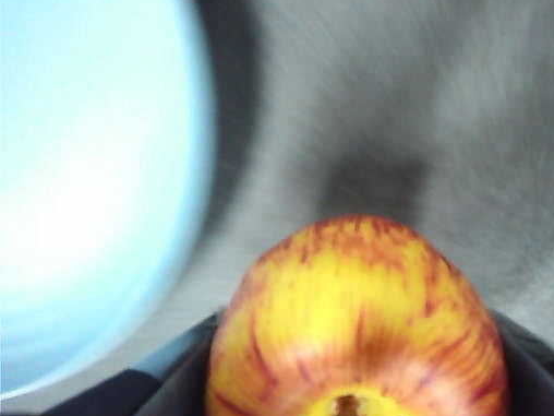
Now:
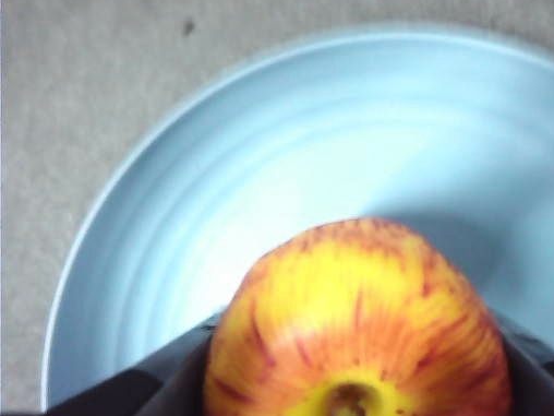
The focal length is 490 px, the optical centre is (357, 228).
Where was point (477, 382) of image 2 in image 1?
moved
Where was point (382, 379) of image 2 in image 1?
moved
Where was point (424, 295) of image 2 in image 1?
moved
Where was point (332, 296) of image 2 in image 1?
moved
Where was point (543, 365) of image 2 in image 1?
on the gripper
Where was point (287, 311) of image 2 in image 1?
moved
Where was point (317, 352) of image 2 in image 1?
moved
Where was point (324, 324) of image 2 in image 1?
moved
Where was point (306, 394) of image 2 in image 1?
moved
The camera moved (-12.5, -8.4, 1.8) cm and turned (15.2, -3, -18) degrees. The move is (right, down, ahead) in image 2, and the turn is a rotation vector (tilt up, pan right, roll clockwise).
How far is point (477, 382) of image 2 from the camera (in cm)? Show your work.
Same point in image 1: it moved, so can't triangulate
Depth by eye ≈ 9.1 cm
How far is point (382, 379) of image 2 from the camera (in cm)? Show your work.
Same point in image 1: it moved, so can't triangulate
Depth by eye ≈ 8.7 cm
